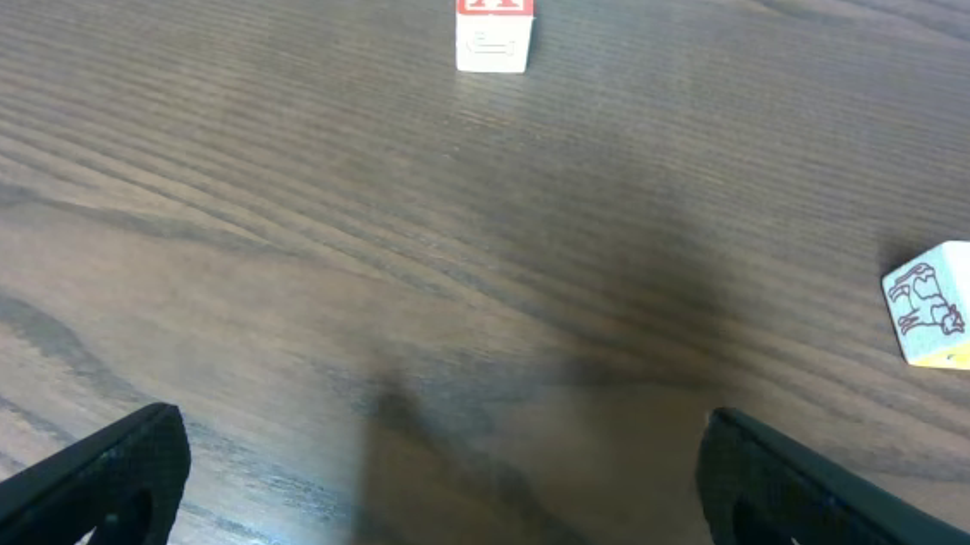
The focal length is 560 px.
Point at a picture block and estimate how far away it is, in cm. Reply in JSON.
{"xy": [934, 306], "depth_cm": 16.8}
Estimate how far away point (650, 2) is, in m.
0.259
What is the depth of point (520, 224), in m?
0.207
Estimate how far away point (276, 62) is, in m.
0.247
